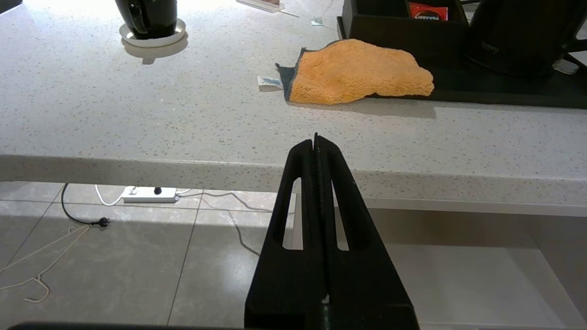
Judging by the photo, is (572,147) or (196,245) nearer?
(572,147)

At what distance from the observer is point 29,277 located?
1.144m

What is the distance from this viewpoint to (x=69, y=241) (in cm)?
124.4

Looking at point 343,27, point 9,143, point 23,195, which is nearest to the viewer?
point 9,143

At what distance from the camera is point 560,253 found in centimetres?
62.2

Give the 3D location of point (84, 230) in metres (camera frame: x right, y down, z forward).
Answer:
(-0.864, 0.271, 1.276)

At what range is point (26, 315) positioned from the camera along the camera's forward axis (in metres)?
1.053

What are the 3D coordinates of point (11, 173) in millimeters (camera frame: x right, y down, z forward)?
(-287, 8, 311)

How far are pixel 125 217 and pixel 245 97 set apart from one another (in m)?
1.191

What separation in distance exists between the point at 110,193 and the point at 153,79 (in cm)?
120.4

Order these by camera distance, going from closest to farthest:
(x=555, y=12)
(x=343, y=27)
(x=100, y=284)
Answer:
(x=555, y=12) < (x=343, y=27) < (x=100, y=284)

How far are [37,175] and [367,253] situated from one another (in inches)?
14.30

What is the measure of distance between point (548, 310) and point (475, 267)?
0.132 m

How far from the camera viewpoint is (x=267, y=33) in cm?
50.9

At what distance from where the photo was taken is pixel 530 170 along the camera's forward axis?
32.0cm

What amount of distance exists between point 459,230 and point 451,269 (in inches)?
3.79

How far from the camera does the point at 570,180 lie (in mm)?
313

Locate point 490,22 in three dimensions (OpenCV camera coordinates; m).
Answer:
(0.276, -0.200, 0.444)

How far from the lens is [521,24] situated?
42.1cm

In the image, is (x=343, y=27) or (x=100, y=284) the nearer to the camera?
(x=343, y=27)

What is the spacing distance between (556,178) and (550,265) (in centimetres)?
45.7

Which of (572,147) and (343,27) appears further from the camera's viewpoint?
(343,27)

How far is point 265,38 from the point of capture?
1.622 feet
